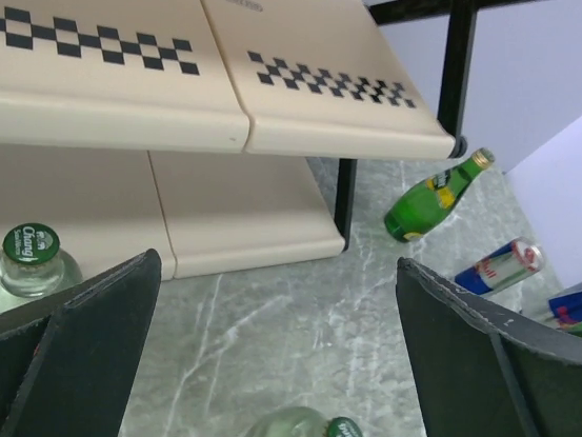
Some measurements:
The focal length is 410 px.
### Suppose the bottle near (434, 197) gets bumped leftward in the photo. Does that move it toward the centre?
yes

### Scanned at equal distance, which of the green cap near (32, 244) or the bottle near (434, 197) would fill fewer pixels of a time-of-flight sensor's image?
the green cap

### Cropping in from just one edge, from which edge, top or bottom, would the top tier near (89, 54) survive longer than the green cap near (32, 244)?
bottom

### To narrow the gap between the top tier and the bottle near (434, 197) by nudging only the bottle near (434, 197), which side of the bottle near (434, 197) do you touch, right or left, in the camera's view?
right

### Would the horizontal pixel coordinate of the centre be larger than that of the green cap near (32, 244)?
yes

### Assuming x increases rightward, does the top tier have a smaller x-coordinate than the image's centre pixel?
yes

